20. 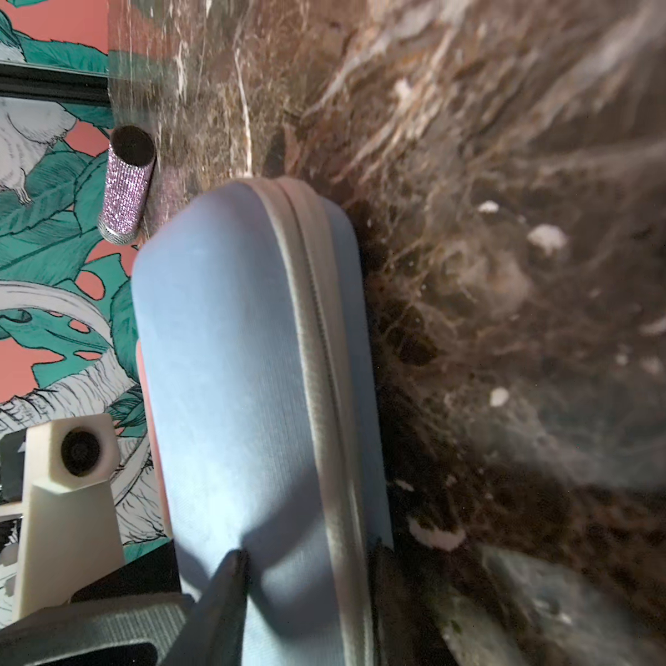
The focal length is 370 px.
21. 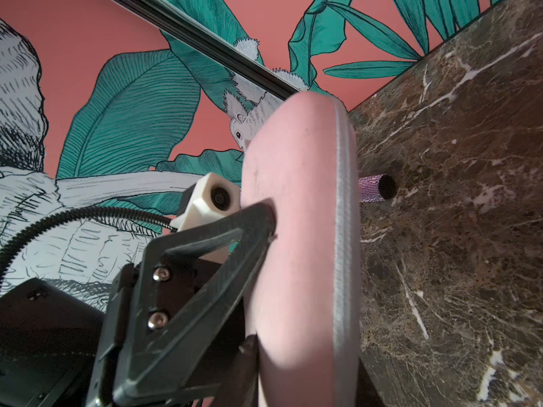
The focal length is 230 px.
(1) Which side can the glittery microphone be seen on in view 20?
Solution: Left
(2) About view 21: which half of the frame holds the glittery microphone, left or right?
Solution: Right
